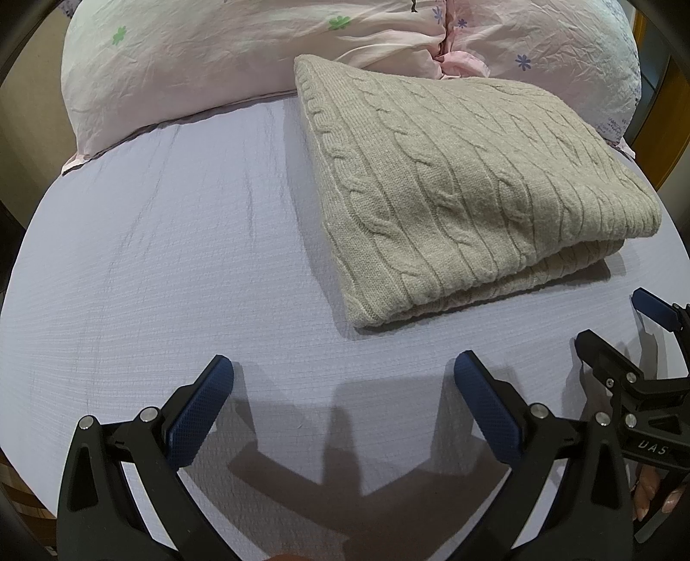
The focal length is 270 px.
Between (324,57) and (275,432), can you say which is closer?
(275,432)

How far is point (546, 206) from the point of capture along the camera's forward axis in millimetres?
95

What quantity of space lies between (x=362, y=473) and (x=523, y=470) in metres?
0.08

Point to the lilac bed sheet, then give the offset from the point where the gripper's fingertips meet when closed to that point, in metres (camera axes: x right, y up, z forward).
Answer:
[151,258], offset (-0.131, 0.055, 0.021)

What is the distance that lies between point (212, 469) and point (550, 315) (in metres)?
0.21

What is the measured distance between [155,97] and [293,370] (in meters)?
0.32

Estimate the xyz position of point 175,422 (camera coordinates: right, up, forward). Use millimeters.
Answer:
(-52, -42, 65)

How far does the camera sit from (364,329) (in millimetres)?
132

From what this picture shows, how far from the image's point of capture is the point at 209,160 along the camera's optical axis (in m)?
0.19

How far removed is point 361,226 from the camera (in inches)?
4.33

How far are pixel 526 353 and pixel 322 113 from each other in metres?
0.17

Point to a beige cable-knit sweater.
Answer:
(466,190)

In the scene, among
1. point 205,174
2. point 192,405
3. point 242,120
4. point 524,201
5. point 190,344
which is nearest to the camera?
point 192,405

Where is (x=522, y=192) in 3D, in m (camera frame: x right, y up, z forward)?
(0.081, 0.043, 0.095)

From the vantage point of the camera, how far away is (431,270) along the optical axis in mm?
112

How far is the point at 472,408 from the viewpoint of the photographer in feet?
0.31

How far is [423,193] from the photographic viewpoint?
10.4 centimetres

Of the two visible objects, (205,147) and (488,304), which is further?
(205,147)

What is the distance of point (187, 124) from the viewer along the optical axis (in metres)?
0.23
